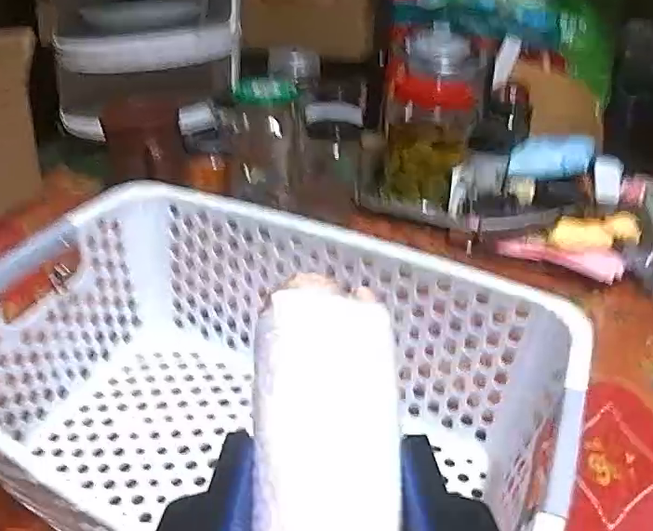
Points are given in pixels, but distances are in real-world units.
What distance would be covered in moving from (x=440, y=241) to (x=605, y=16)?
26.72 inches

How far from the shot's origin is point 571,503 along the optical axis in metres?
0.317

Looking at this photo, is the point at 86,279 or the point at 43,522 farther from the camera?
the point at 86,279

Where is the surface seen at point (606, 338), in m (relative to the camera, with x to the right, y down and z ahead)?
(0.248, 0.061, 0.462)

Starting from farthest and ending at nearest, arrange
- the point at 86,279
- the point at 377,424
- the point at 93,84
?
the point at 93,84 → the point at 86,279 → the point at 377,424

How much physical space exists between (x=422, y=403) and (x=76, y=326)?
0.230 meters

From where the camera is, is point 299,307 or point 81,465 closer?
point 299,307

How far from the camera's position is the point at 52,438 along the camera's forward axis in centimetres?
32.9

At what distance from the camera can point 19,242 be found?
539mm

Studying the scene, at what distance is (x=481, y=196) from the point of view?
58.6 centimetres

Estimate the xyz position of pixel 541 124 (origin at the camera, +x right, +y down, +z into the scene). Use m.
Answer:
(0.371, -0.248, 0.921)

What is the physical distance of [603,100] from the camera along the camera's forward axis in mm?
957

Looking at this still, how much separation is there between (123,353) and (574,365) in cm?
30.4

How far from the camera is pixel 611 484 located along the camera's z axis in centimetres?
33.0

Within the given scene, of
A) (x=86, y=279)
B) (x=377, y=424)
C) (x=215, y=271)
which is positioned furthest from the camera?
(x=215, y=271)

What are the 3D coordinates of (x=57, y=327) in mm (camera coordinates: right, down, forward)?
(-170, 38, 332)

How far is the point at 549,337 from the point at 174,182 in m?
0.413

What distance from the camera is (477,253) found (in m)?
0.566

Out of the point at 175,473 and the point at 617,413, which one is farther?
the point at 617,413

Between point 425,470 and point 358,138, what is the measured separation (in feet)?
1.580

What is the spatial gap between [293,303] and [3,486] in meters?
0.284

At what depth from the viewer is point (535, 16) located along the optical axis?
35.45 inches

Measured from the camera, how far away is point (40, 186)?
2.012ft
